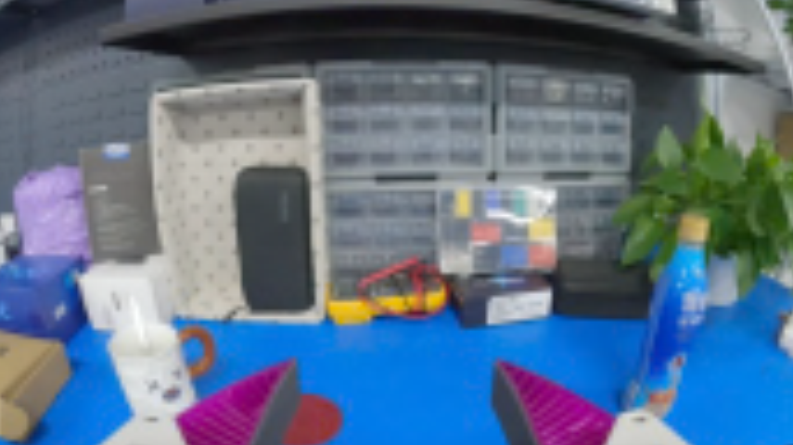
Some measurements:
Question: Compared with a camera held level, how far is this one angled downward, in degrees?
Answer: ~16 deg

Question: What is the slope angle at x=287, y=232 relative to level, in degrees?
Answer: ~89 deg

